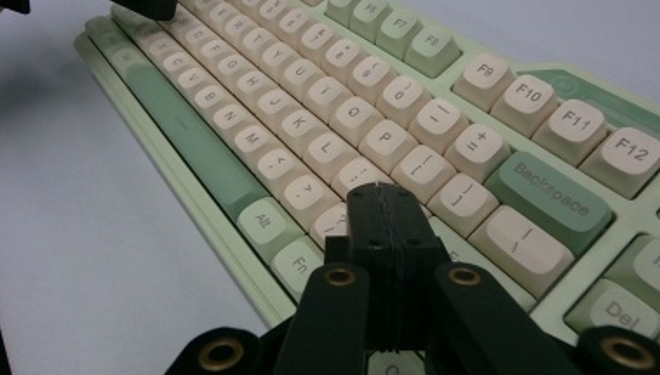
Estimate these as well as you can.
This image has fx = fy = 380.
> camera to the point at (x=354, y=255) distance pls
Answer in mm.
Its depth is about 73mm.
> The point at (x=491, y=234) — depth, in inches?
It's 4.7in away.
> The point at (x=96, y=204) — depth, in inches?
That's 7.8in.
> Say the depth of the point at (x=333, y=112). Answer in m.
Depth: 0.162m.
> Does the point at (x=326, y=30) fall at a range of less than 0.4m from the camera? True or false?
True
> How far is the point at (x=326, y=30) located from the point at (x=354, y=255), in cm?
It comes to 14.0cm.
